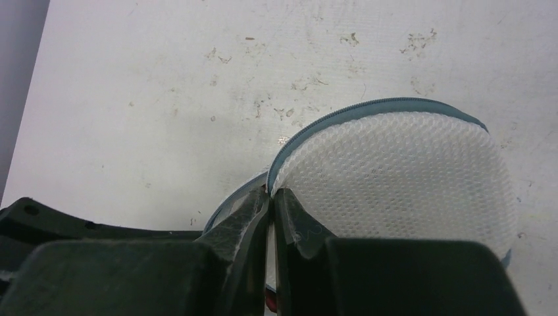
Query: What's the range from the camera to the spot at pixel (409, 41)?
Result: The spot at pixel (409, 41) appears at a camera distance of 29.7cm.
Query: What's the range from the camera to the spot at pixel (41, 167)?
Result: The spot at pixel (41, 167) appears at a camera distance of 44.8cm.
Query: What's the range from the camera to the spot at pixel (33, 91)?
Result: The spot at pixel (33, 91) appears at a camera distance of 47.4cm.
